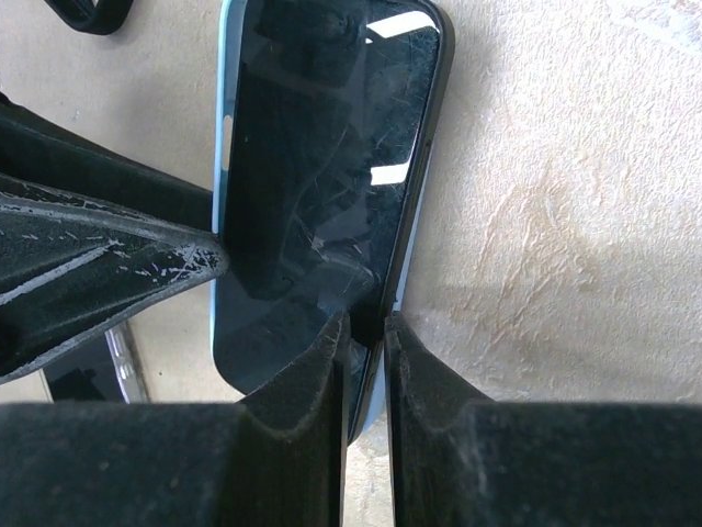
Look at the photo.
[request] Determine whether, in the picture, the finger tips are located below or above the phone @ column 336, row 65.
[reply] Below
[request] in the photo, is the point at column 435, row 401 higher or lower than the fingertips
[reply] Lower
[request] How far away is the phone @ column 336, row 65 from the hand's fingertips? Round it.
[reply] Approx. 3 inches
